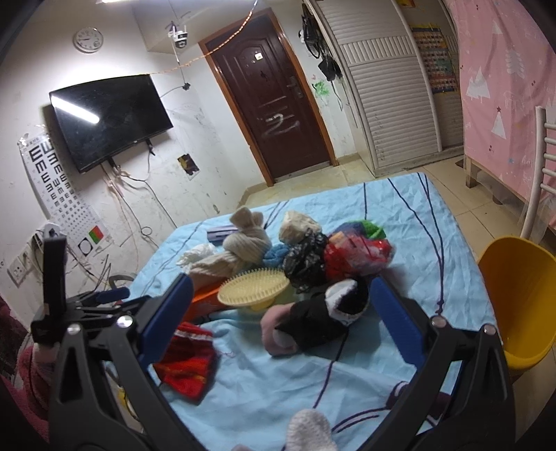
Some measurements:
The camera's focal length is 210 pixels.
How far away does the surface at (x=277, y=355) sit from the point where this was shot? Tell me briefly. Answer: 0.5 feet or so.
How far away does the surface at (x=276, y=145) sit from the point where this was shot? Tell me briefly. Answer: 8.0 feet or so.
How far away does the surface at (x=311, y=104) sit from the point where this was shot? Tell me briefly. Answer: 6.8 feet or so.
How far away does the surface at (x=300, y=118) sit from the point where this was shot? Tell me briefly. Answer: 7.3 feet or so.
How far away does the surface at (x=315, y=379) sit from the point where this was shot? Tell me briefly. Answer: 0.4 feet or so.
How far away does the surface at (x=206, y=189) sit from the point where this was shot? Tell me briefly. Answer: 6.2 feet or so.
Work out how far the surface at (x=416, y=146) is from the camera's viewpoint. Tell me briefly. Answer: Maybe 5.3 feet.
